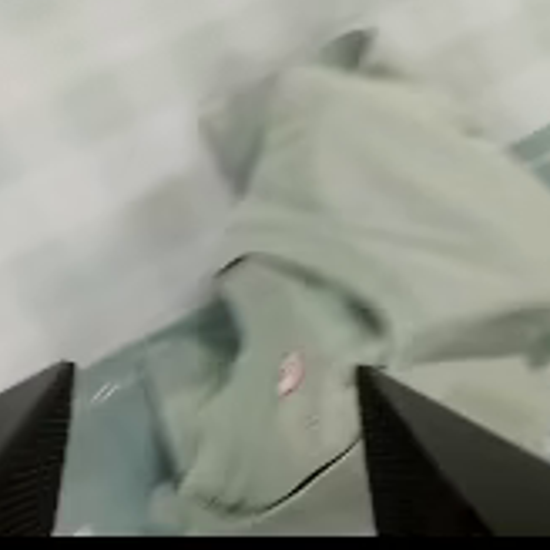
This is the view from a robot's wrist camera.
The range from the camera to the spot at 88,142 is 0.467 m.
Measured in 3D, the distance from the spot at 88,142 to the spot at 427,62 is 0.226 m.
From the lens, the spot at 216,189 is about 0.487 m away.
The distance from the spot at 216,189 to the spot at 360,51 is 0.129 m.
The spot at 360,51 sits 0.512 m from the camera.
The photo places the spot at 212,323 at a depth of 0.485 m.
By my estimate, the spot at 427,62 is 0.530 m from the camera.
